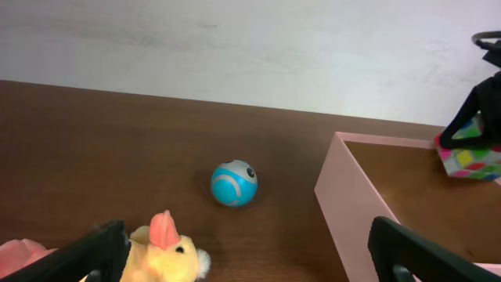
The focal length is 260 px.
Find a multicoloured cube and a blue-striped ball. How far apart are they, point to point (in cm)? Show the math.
Multicoloured cube: pixel (472, 164), depth ≈ 27.9 cm
Blue-striped ball: pixel (233, 183), depth ≈ 29.7 cm
Offset in the image plane ≈ 26.8 cm
Depth offset = 29.7 − 27.9 = 1.8 cm
Total distance = √(offset in the image plane² + depth offset²) = √(26.8² + 1.8²) = 26.9 cm
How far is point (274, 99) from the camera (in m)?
0.629
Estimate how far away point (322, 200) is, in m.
0.347
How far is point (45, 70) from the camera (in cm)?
55.4
